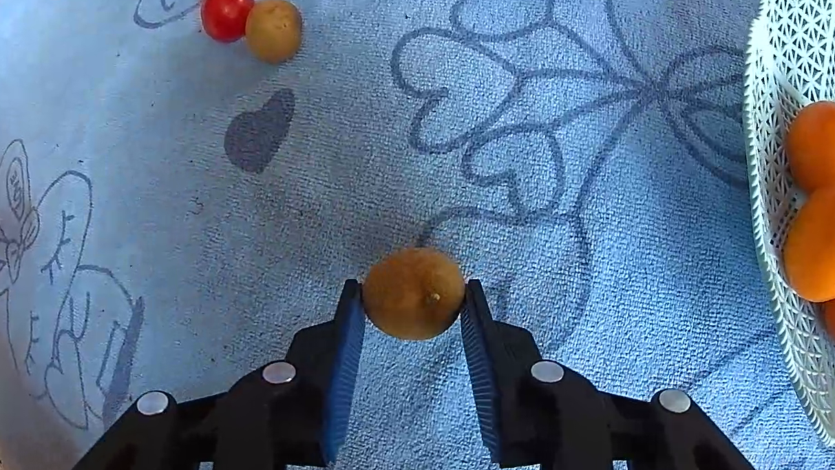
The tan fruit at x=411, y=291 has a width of 27 millimetres.
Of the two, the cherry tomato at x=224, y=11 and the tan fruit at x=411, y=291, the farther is the cherry tomato.
